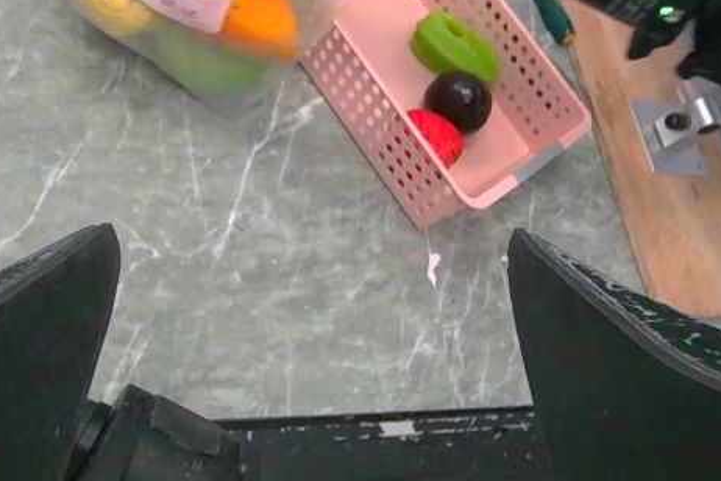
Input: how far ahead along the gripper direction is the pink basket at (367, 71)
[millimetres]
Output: 331 mm.
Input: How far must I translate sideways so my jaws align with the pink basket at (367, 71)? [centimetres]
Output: 2.6 cm to the right.
